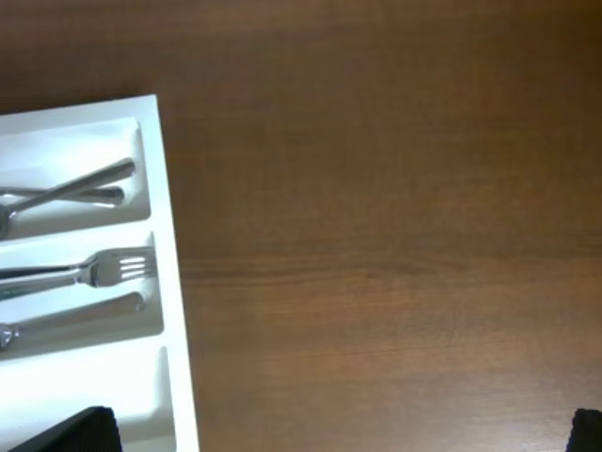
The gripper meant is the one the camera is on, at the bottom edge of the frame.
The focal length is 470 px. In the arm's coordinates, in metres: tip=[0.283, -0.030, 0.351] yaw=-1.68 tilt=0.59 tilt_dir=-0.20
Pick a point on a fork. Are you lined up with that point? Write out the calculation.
Fork: at (119, 265)
Where the gripper would land: (318, 354)
Gap right in the picture ~ -0.190 m
Gap up in the picture ~ 0.083 m
Picture right, in the arm's axes = (cos(yaw), sin(yaw)) = (cos(-1.68), sin(-1.68)) = (-0.109, -0.994)
Picture up, in the arm's axes = (-sin(yaw), cos(yaw)) = (0.994, -0.109)
Move = gap right * picture right + gap up * picture up = -0.190 * (-0.109, -0.994) + 0.083 * (0.994, -0.109) = (0.103, 0.180) m
Target = tip + move = (0.283, -0.030) + (0.103, 0.180) = (0.386, 0.150) m
Distance to move = sqrt(0.103**2 + 0.180**2) = 0.207 m
Lined up (within 0.02 m)? 0.207 >= 0.02, so no
